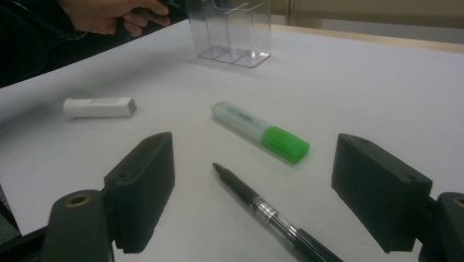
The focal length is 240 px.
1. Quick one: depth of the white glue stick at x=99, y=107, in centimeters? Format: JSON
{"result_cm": 30.1}
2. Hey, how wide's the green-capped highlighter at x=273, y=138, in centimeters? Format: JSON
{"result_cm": 2.1}
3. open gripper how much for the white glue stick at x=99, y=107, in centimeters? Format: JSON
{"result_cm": 2.3}
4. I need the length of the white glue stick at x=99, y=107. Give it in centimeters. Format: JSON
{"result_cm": 9.5}
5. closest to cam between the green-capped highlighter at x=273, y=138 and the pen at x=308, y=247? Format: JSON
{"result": "pen"}
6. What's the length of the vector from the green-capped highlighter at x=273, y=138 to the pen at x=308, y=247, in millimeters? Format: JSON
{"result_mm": 101}
